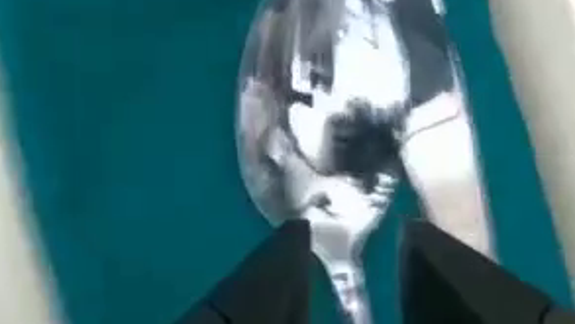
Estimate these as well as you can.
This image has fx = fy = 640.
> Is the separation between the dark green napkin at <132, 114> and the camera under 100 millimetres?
No
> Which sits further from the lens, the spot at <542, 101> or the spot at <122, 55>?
The spot at <542, 101>
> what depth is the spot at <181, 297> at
Approximately 147 millimetres
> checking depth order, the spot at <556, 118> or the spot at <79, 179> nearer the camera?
The spot at <79, 179>
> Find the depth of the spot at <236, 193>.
Approximately 152 millimetres
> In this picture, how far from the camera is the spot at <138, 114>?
Approximately 147 millimetres
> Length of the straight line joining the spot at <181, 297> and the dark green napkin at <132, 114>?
Approximately 44 millimetres
